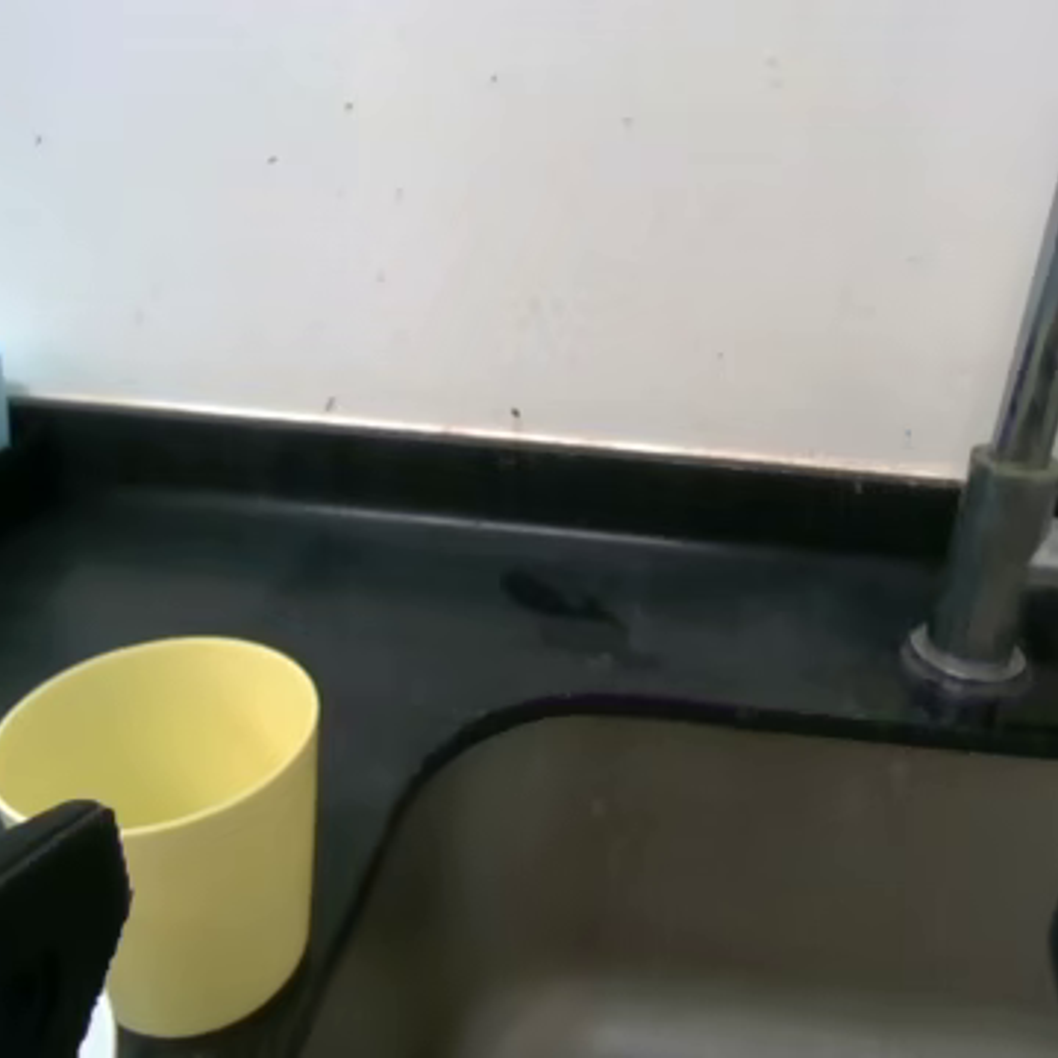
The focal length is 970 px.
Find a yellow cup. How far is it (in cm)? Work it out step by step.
Pixel: (166, 733)
Edges: (103, 656), (287, 977)
Size in pixels = sqrt((287 - 103)^2 + (977 - 656)^2) = 370 px
Physical size ≈ 10.2 cm
Depth = focal length * physical size / size in pixels = 970 * 10.2 / 370 = 26.7 cm
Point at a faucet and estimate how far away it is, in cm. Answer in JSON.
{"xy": [1015, 553], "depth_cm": 38.5}
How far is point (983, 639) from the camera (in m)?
0.405
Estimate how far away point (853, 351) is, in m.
0.479
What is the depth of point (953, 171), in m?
0.439
